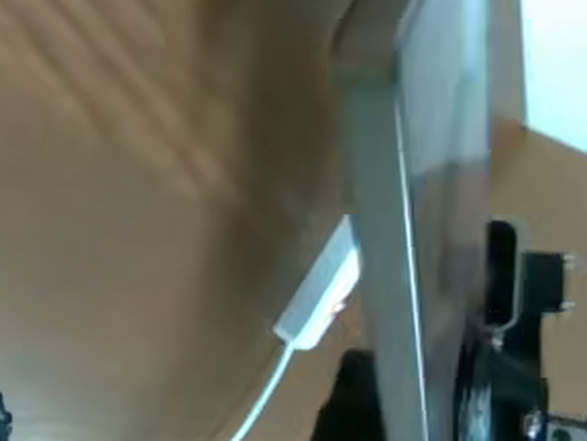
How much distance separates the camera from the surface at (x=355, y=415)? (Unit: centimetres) The surface at (x=355, y=415) sits about 24.0 centimetres away.
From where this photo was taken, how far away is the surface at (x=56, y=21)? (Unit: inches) It's roughly 9.9 inches from the lens.
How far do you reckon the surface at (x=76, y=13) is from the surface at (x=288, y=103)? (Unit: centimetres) Roughly 17.8 centimetres in a straight line.
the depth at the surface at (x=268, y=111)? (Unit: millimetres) Its depth is about 400 millimetres.
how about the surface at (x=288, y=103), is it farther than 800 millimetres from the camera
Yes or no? no
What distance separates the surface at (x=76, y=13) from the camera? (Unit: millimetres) 255 millimetres from the camera.
